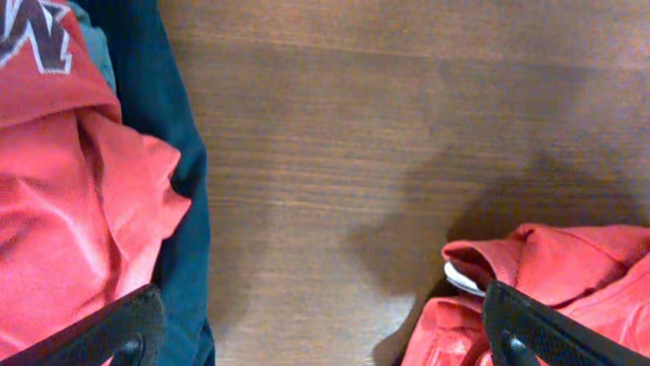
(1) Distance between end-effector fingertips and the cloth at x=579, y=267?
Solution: 0.166 meters in a straight line.
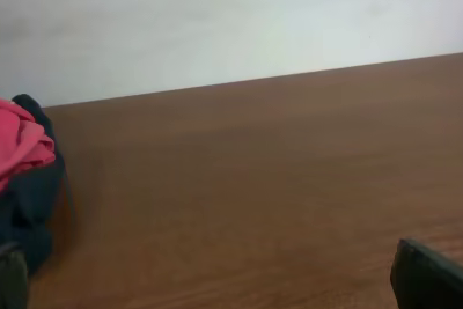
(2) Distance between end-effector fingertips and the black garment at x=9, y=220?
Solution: 0.239 meters in a straight line.
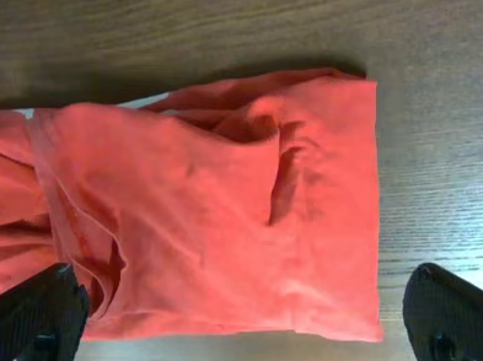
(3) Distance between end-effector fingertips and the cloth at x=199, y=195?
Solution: 0.137 meters in a straight line.
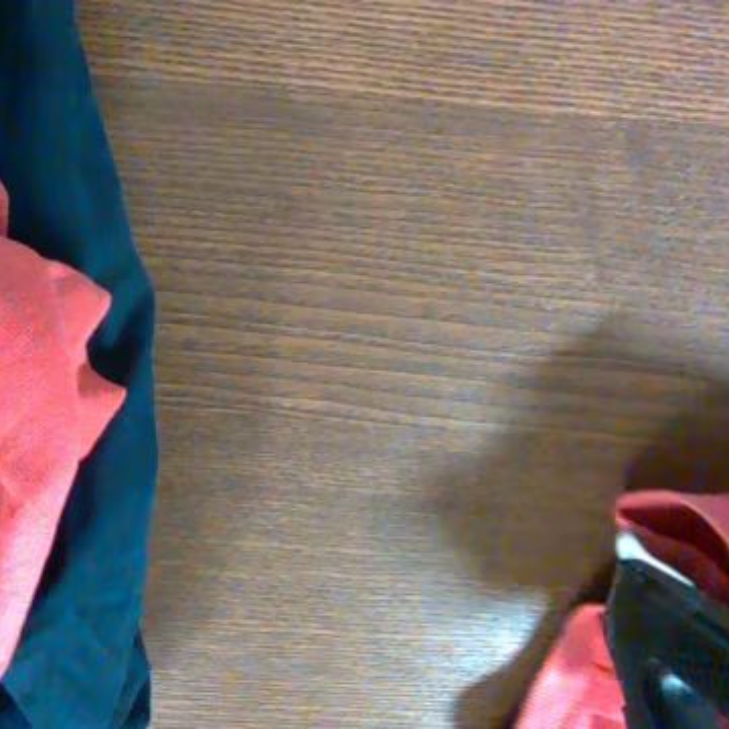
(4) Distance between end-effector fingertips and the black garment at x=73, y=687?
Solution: 0.095 meters in a straight line.
